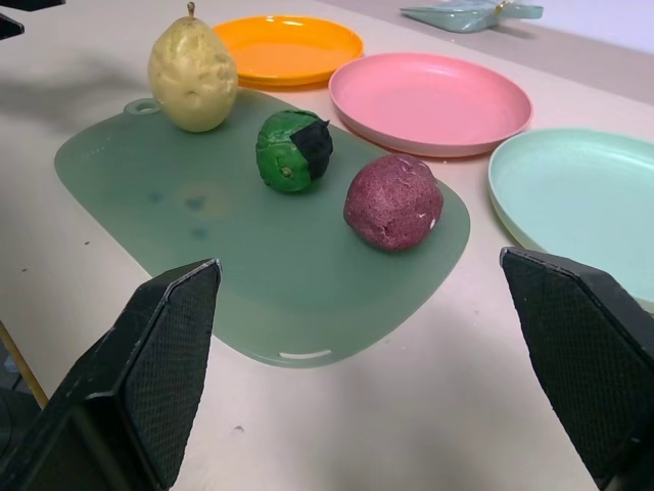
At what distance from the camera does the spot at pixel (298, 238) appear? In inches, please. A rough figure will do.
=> It's roughly 10 inches from the lens.
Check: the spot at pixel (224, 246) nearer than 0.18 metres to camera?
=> no
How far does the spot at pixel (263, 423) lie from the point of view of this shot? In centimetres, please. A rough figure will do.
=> Approximately 18 centimetres.
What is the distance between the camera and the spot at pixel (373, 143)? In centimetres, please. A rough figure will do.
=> The spot at pixel (373, 143) sits about 36 centimetres away.
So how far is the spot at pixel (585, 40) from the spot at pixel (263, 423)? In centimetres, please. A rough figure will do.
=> approx 71 centimetres
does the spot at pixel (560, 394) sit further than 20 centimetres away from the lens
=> no
